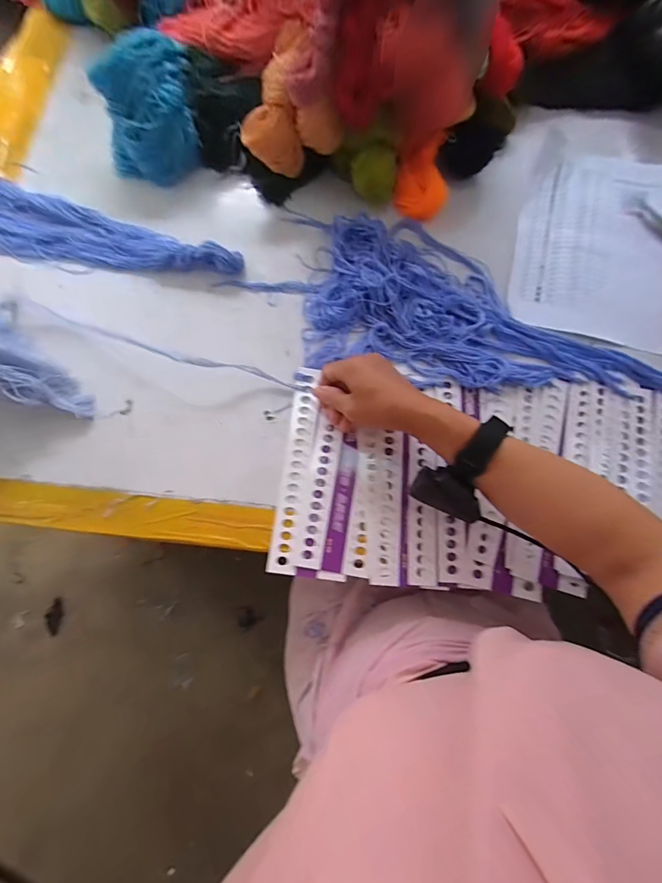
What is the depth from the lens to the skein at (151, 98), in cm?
48.9
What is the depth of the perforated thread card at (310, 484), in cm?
43.3
